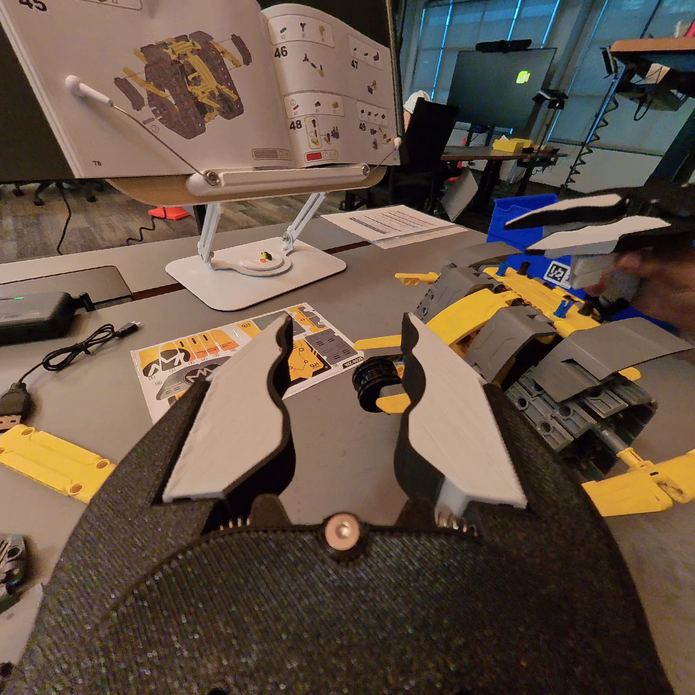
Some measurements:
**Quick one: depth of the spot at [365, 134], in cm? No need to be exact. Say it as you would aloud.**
Thirty-five centimetres

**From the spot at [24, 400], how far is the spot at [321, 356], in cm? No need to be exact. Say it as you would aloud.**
Twenty-three centimetres

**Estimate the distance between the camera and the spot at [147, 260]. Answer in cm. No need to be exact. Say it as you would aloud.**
Forty-two centimetres

